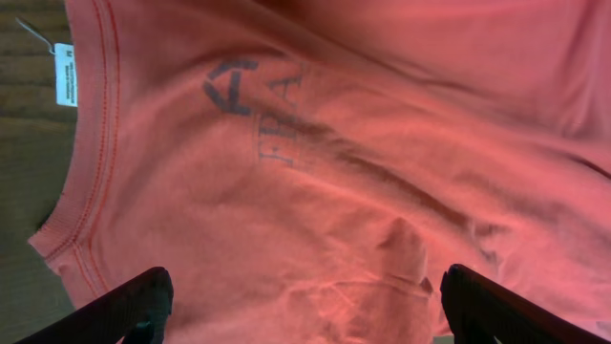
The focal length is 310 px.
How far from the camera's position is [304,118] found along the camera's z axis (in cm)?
19.9

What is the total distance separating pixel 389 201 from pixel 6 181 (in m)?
0.235

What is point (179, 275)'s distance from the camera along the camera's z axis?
205 mm

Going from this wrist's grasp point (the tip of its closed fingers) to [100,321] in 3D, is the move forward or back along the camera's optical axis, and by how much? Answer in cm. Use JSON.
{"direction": "back", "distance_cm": 3.2}

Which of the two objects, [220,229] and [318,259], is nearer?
[220,229]

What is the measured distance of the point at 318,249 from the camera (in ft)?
0.731

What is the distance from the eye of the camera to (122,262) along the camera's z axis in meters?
0.195

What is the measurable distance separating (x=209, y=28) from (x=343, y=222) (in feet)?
0.494

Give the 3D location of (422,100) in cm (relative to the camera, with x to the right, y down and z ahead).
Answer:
(8.0, -5.0, 21.5)

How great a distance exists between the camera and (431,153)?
226 mm

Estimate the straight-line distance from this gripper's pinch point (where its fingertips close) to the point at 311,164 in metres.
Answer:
0.119

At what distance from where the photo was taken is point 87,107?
0.170 metres

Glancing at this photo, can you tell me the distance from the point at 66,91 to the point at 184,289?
0.138 metres

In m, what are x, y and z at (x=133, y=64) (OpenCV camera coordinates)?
(-0.097, -0.060, 0.171)

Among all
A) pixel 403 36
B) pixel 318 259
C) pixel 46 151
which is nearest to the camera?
pixel 46 151

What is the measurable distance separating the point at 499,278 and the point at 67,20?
0.357m

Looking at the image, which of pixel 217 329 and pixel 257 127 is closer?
pixel 257 127

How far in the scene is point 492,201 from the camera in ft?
0.812

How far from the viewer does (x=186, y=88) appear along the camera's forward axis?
0.180 m

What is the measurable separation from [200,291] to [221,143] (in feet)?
0.337

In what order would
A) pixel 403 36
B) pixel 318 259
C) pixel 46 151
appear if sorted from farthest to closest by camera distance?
1. pixel 318 259
2. pixel 403 36
3. pixel 46 151

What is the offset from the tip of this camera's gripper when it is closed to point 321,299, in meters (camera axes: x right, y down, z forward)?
(0.011, 0.062, 0.137)

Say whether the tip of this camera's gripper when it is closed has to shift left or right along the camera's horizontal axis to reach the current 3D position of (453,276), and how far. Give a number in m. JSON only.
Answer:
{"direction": "right", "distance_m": 0.043}

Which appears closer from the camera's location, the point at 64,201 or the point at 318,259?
the point at 64,201

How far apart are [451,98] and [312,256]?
14.9 cm

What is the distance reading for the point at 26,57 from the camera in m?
0.159

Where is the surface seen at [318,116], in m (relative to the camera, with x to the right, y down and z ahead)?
(0.007, -0.036, 0.201)
